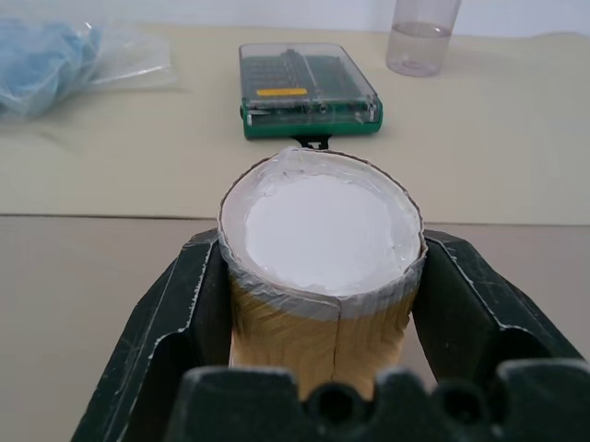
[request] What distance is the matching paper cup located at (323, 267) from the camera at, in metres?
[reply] ~0.078 m
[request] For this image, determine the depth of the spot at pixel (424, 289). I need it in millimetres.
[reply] ~85 mm
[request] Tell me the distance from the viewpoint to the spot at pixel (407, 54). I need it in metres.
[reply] ~0.390 m
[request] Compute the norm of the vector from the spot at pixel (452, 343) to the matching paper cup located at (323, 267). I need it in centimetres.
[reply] ~2.9 cm
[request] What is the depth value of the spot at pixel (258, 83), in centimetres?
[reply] ~30.1 cm
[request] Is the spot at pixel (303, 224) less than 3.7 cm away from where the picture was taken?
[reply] nope
